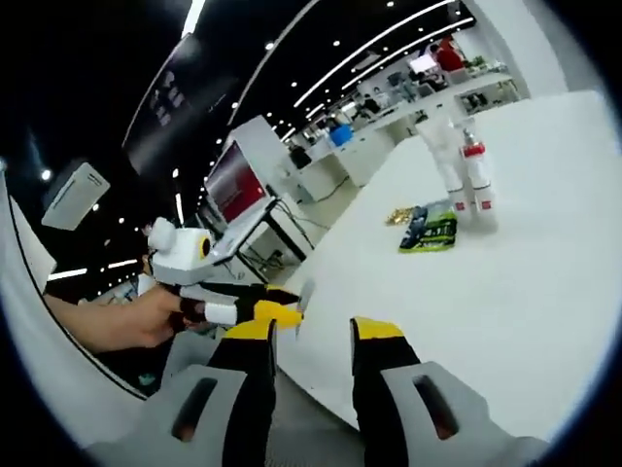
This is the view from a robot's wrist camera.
From the viewpoint of this photo, point x=188, y=217 is 4.25 meters away.
The camera is separated from point x=411, y=107 by 2.25 meters.
Measured in 3D, the distance from point x=411, y=107 to point x=453, y=154 is 2.81 meters.
distance from point x=472, y=209 to point x=316, y=118 is roughly 5.57 meters
Point x=453, y=154 has a depth from the camera of 0.24 meters.
The estimated depth of point x=281, y=276 from the camera is 2.13 meters.
